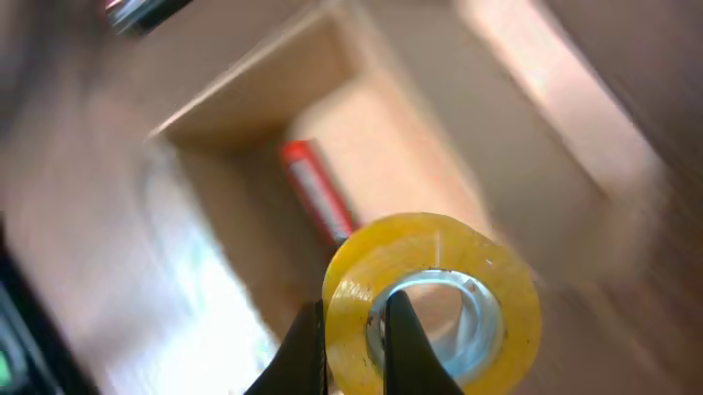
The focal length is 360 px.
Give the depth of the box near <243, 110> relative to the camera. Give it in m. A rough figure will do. Approximately 0.25m.
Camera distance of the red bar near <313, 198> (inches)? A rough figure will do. Approximately 12in.
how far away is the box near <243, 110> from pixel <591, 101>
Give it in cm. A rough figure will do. Approximately 26cm.
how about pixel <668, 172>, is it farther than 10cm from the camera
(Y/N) Y.
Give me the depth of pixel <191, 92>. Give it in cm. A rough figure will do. Approximately 33cm.
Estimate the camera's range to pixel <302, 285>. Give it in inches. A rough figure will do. Approximately 11in.
